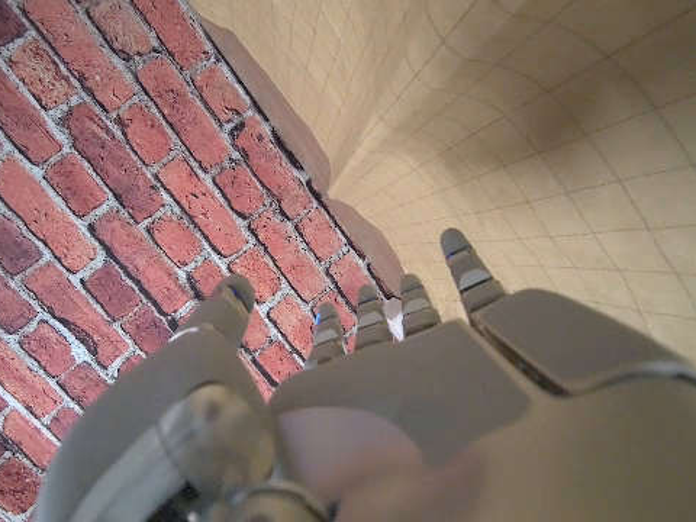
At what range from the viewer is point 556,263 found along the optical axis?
8.69 inches

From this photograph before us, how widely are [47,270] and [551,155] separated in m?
0.685

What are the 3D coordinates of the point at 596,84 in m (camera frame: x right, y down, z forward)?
(0.093, -0.061, 0.132)

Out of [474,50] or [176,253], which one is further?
[176,253]

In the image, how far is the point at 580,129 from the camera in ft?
0.492

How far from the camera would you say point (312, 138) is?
44.3 centimetres

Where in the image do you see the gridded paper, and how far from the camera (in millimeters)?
(590, 173), 162 millimeters

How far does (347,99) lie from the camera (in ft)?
0.933

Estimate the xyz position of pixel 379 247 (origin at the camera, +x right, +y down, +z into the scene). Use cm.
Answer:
(4.8, -2.0, 53.2)

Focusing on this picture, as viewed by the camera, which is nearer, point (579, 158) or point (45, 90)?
point (579, 158)

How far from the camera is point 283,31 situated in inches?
12.17

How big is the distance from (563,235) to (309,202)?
0.465m

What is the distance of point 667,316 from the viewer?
0.180 m

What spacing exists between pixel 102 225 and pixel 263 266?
10.79 inches

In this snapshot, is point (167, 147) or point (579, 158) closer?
point (579, 158)

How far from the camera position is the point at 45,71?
0.472 m

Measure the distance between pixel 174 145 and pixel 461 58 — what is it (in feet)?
1.756

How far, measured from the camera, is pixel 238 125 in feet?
1.842
